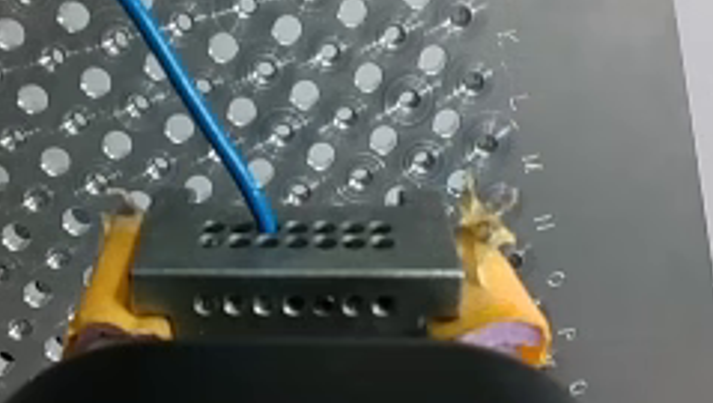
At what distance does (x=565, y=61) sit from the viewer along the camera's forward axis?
27.3cm

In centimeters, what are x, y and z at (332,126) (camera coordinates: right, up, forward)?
(-0.7, 2.3, 27.4)

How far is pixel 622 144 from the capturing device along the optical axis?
282mm

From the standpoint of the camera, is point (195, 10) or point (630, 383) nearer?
point (195, 10)

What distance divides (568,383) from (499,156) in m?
0.083

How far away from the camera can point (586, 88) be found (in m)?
0.276

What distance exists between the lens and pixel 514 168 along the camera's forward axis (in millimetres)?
282

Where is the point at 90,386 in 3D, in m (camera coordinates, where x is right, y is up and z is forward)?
(-0.025, -0.018, 0.083)

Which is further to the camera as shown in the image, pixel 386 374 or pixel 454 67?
pixel 454 67

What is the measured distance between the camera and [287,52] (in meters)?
0.266

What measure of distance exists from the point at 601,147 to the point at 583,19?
0.131 ft

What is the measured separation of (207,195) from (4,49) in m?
0.075

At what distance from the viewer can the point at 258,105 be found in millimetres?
270

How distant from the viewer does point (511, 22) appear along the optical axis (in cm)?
26.8

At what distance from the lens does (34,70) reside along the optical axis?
0.262 meters

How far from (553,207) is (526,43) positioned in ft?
0.174

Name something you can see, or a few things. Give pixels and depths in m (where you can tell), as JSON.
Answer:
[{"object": "blue cable", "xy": [156, 52]}, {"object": "connector", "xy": [293, 270], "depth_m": 0.131}]

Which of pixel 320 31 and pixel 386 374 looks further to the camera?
pixel 320 31
